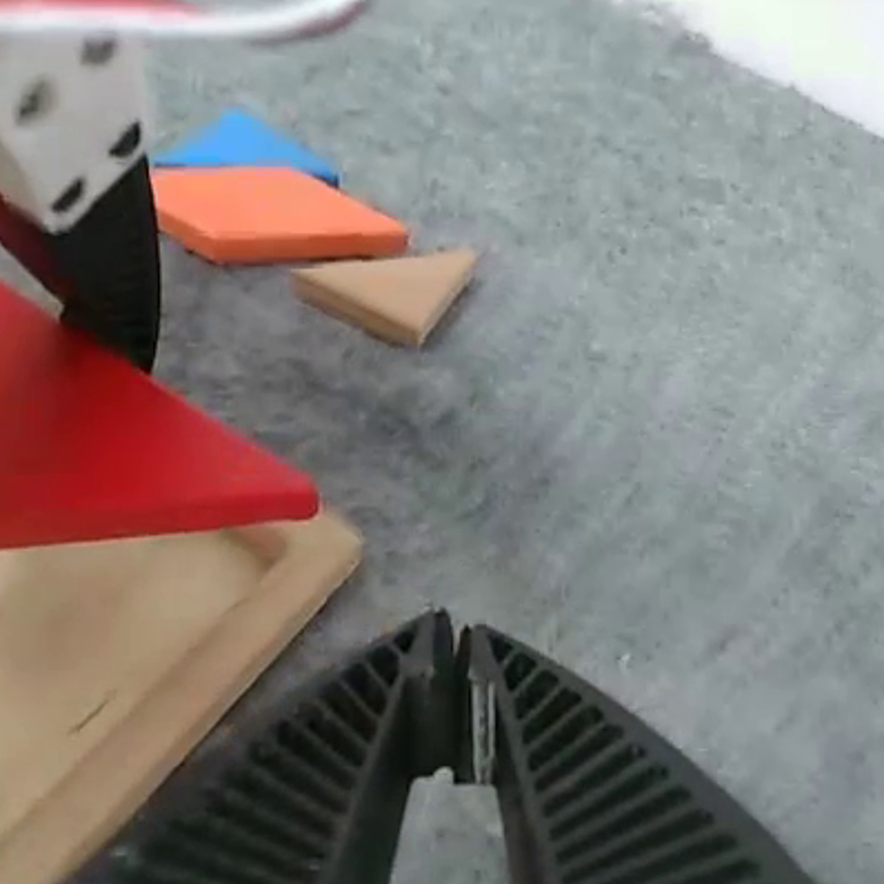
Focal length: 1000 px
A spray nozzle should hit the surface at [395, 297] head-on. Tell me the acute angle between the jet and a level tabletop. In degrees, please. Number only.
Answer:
87
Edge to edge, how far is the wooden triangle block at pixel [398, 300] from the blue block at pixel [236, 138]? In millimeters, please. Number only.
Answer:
31
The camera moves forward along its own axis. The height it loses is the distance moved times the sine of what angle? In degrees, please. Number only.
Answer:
50
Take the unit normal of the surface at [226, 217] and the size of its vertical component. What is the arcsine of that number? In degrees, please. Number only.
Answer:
87
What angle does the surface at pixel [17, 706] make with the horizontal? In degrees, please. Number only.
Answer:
2
